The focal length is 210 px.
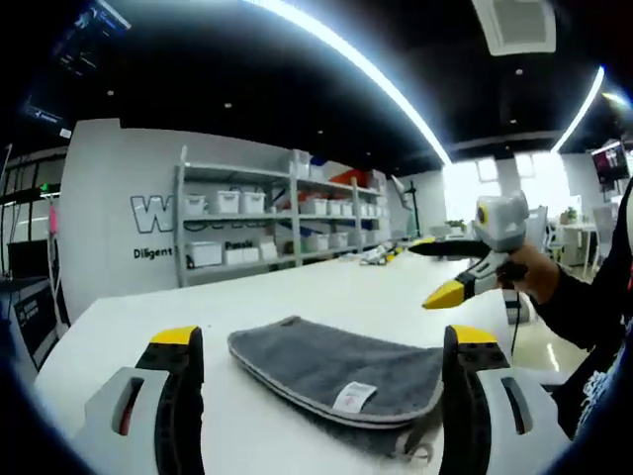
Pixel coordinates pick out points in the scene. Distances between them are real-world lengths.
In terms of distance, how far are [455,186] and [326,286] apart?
5.683 meters

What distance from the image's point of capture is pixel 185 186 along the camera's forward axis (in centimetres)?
222.2

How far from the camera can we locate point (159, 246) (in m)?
1.974

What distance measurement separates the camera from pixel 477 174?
172.72 inches

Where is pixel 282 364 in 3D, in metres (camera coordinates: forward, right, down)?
(0.249, -0.053, 0.177)

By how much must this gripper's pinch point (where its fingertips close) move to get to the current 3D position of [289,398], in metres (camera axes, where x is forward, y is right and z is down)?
(0.056, -0.032, 0.128)

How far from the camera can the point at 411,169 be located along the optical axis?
5541mm

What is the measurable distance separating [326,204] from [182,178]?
223.3cm

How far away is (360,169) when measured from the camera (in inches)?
207.67

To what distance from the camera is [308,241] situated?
3.416 meters

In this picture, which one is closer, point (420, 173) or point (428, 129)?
point (428, 129)

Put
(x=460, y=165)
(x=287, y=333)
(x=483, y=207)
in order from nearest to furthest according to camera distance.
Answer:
(x=483, y=207), (x=287, y=333), (x=460, y=165)

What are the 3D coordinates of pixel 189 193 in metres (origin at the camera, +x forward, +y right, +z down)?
(2.273, -1.673, -0.549)

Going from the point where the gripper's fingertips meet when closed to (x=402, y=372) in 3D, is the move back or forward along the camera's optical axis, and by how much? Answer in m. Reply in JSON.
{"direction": "forward", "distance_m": 0.076}

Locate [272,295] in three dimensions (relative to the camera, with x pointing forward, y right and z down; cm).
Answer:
(73.1, -17.4, 21.4)

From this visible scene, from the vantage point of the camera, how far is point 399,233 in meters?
5.609

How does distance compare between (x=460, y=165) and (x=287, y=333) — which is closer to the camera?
(x=287, y=333)

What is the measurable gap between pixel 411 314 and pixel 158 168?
2.894 meters

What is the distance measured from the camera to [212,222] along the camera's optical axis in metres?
2.519

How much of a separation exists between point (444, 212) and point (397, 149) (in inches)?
87.63

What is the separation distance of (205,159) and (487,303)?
314.3 cm

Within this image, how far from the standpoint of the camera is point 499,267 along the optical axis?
0.582ft

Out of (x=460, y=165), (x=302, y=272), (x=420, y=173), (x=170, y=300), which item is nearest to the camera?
(x=170, y=300)

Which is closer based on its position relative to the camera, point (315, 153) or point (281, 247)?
point (281, 247)

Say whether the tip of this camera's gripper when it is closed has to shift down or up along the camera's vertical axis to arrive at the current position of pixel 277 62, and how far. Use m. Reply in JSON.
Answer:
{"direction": "up", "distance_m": 1.928}

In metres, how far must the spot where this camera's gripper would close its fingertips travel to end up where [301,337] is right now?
0.243

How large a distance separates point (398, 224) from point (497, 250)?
600.3 centimetres
